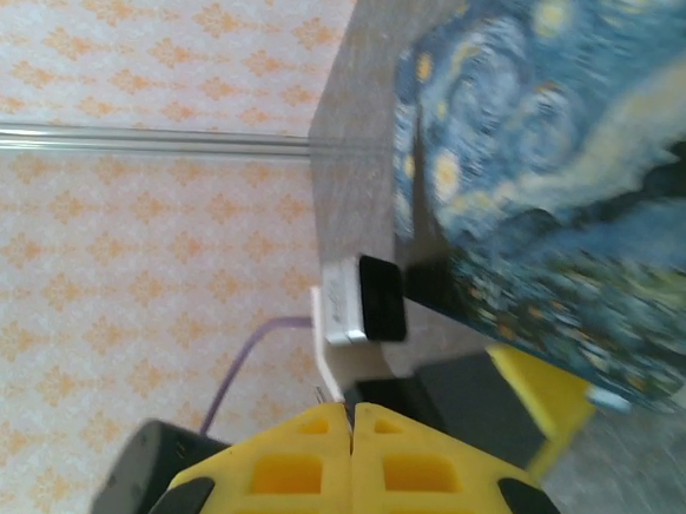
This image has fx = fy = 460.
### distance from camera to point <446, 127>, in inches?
7.6 inches

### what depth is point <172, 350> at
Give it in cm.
75.0 centimeters

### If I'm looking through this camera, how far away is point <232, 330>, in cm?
78.2 centimeters

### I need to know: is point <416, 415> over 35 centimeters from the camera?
no

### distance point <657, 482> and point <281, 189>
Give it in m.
0.761 meters

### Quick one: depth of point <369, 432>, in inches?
3.1 inches

